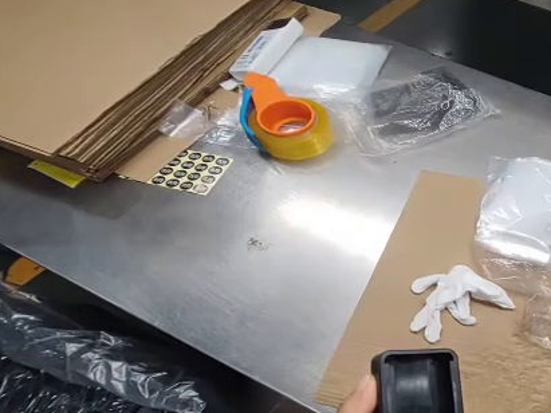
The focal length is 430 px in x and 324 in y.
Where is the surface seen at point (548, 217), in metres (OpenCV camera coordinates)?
(0.347, 0.009, 0.488)

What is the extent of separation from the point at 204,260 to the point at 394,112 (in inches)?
15.09

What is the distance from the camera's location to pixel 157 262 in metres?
0.65

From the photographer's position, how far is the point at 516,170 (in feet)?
1.80

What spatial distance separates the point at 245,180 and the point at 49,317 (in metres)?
0.38

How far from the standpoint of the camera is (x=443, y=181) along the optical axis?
0.60m

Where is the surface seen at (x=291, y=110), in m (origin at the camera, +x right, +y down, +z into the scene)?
(0.032, -0.179, 0.684)

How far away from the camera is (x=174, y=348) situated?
2.666 ft

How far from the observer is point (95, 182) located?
2.495 feet

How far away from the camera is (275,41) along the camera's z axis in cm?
76.5

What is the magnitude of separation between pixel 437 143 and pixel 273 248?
316 millimetres

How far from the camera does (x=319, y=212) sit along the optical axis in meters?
0.62

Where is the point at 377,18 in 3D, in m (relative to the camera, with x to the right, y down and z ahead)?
(0.461, -1.074, 2.022)

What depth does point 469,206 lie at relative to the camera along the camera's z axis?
0.55m

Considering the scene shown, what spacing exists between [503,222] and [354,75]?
403 mm

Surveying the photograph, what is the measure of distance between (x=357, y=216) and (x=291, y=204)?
0.316ft

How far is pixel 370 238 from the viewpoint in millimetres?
575

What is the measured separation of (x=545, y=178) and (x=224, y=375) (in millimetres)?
639
